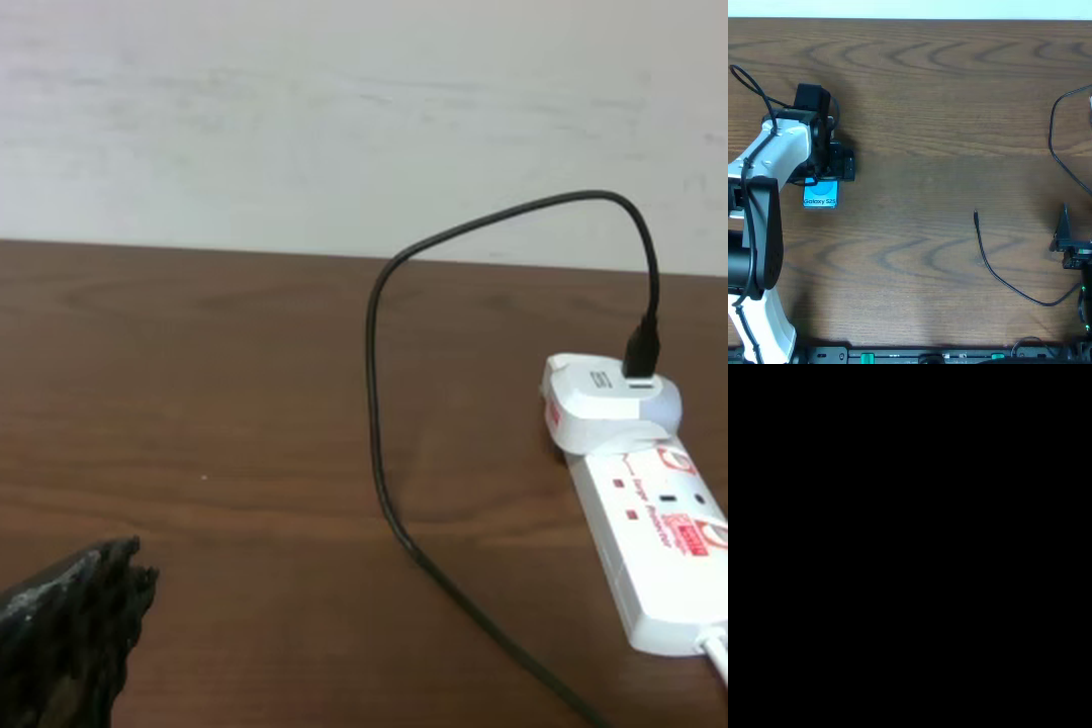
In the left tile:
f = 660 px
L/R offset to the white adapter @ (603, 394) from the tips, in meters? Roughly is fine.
Right by 0.08 m.
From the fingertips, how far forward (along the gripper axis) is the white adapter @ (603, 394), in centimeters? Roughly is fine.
23 cm.
